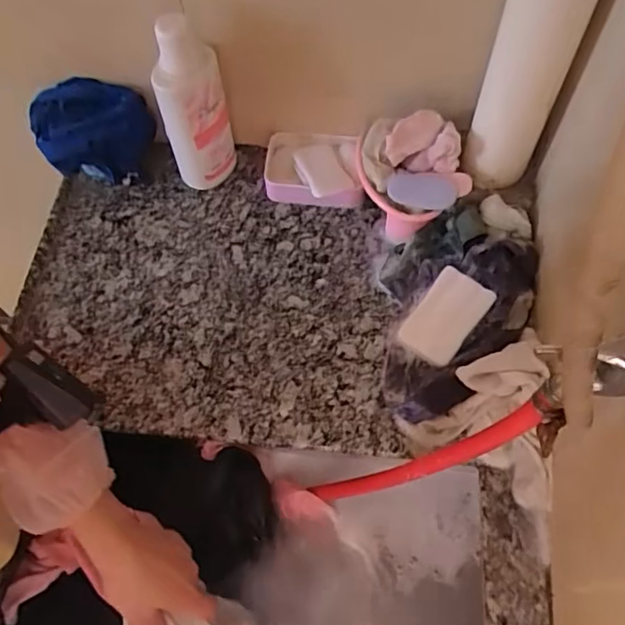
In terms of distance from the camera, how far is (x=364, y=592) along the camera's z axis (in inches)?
25.08

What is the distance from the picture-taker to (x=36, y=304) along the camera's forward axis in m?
0.687

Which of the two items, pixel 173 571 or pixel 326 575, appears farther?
pixel 326 575

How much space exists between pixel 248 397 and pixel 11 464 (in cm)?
24.6

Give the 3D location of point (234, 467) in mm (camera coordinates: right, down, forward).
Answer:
(-93, 185, 674)

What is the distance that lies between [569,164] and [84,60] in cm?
56.0

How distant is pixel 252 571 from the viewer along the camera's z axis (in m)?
0.646

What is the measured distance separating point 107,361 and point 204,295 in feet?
0.440

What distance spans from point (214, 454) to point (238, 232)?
273 millimetres

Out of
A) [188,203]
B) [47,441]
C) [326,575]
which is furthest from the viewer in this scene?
[188,203]

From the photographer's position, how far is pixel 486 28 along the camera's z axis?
602mm

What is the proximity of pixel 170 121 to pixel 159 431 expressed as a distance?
350mm

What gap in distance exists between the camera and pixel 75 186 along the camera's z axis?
756 mm

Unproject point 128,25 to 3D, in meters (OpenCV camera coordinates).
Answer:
(-0.202, -0.315, 0.639)

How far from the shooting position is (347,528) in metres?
0.658

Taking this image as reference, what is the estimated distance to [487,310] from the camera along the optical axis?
2.065 ft

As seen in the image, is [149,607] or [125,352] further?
[125,352]

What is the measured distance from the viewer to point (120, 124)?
0.690m

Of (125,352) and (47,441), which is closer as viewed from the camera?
(47,441)

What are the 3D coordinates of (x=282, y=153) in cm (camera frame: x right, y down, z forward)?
(-4.0, -21.1, 76.9)

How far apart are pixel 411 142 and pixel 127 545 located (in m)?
0.500

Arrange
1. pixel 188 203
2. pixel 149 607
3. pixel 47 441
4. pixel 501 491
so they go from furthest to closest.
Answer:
pixel 188 203, pixel 501 491, pixel 149 607, pixel 47 441

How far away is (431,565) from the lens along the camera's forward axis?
2.152 ft
